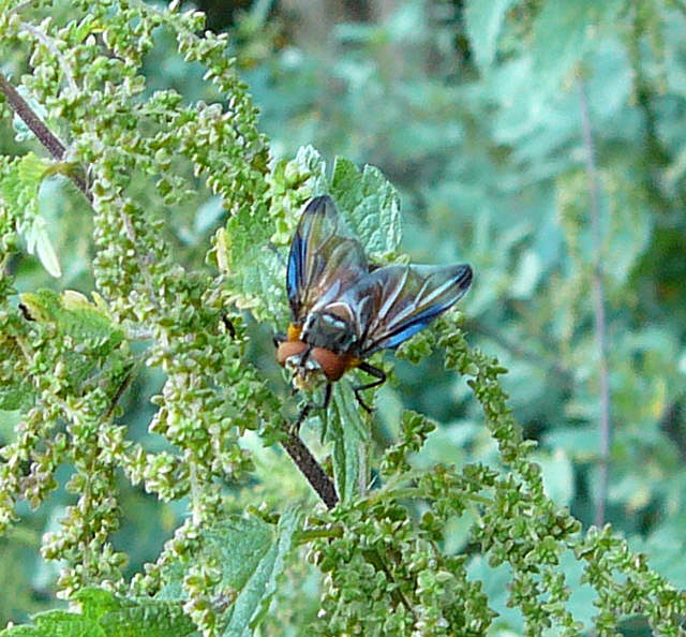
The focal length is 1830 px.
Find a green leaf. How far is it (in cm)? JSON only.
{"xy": [347, 442], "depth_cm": 11.8}
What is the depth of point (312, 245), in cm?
11.4
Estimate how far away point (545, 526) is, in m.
0.114
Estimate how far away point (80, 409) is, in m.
0.110
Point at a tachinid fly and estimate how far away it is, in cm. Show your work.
Location: (354, 302)
Edge pixels: (274, 339), (470, 270)
Span in pixels = sqrt((470 - 274)^2 + (339 - 270)^2) = 208 px
True span: about 1.3 cm
Depth = focal length * true span / span in pixels = 1830 * 1.3 / 208 = 11.4 cm
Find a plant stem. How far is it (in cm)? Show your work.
Location: (598, 310)
Edge pixels: (582, 82), (601, 522)
Span in pixels = sqrt((601 - 582)^2 + (522 - 82)^2) = 440 px
True span: about 5.3 cm
Depth = focal length * true span / span in pixels = 1830 * 5.3 / 440 = 22.0 cm
